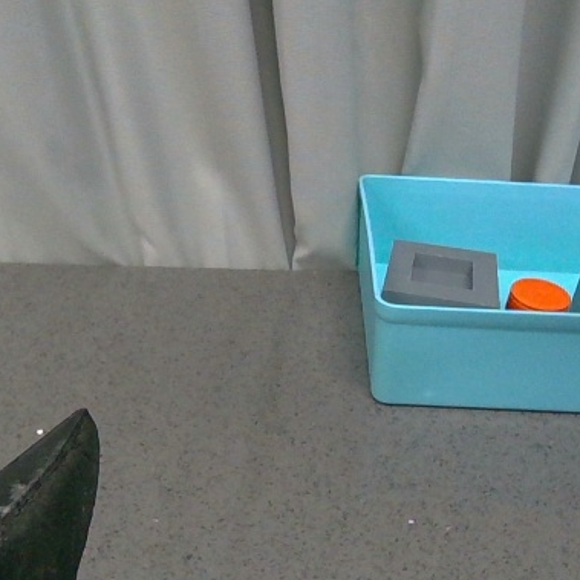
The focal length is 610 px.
How far should I advance the hand so its fingertips are level with the box at (464, 357)?
A. 29.5 cm
B. 16.0 cm
C. 54.5 cm
A

The box at (464, 357): left or right of the hand?
A. left
B. right
B

